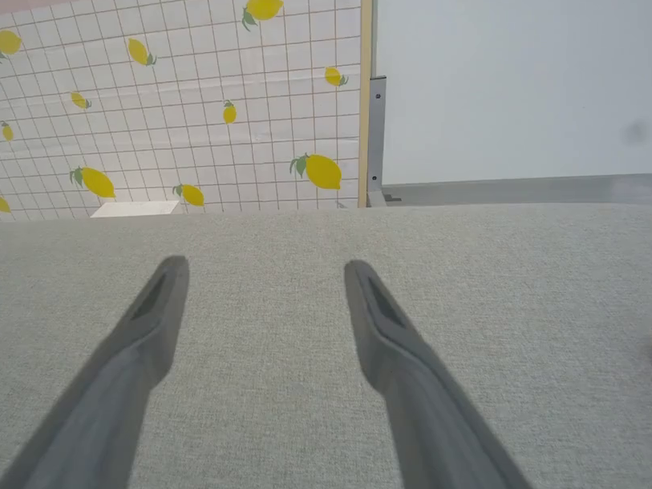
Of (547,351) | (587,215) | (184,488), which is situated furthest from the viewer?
(587,215)

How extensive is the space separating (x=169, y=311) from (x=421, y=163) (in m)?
1.110

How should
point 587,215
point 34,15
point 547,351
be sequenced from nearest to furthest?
1. point 547,351
2. point 587,215
3. point 34,15

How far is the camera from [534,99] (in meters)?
1.048

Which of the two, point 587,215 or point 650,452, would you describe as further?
point 587,215

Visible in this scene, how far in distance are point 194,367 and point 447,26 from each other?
38.43 inches

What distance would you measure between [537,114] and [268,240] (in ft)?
3.083

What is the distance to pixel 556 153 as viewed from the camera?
1125 mm

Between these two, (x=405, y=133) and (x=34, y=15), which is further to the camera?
(x=405, y=133)

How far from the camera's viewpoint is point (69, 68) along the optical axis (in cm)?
80.4

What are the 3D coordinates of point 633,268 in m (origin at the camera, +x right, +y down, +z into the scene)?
(0.240, 0.018, 0.355)

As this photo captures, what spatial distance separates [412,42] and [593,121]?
491 millimetres

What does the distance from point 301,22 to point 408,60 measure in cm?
32.4

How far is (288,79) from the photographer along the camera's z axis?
834 millimetres

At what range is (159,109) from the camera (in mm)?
861

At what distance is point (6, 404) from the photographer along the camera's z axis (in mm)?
228

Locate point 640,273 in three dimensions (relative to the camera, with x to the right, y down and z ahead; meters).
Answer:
(0.240, 0.022, 0.347)

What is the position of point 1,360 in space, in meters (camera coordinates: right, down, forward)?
(-0.237, 0.087, 0.256)

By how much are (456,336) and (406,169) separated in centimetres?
91.0

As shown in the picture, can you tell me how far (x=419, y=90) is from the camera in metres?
1.030

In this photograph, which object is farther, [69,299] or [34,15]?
[34,15]

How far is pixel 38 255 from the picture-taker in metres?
0.379

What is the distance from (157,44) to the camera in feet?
2.582
